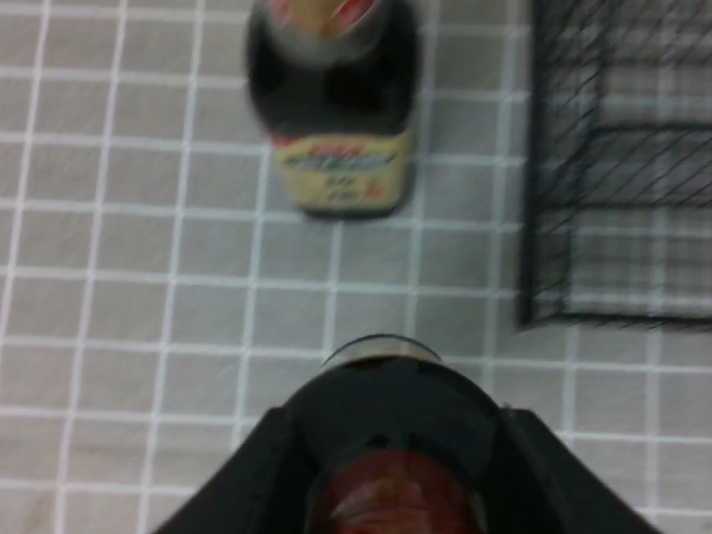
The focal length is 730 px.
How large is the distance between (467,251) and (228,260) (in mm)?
145

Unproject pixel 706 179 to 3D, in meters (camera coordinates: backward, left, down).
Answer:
(-0.443, -0.213, -0.053)

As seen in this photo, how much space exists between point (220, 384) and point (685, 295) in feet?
0.926

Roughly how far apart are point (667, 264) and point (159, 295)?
1.004 feet

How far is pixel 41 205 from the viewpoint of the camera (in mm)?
461

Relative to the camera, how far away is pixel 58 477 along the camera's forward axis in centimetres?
43.2

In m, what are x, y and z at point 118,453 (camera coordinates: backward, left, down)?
(-0.433, 0.138, 0.108)

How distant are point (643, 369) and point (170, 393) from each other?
0.279m

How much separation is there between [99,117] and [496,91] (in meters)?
0.248

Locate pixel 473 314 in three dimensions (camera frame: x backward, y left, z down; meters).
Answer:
(-0.438, -0.071, 0.029)

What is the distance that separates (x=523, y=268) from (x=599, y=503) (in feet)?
1.193

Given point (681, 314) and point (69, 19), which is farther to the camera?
point (69, 19)

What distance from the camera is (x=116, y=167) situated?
0.462m

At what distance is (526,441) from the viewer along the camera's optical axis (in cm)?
9.9

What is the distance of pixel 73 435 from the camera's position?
435mm

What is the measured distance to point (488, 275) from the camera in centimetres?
44.1

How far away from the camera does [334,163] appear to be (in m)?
0.331

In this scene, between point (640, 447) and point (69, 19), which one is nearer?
point (640, 447)

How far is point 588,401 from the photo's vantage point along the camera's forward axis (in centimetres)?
42.7

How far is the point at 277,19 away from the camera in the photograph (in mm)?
235
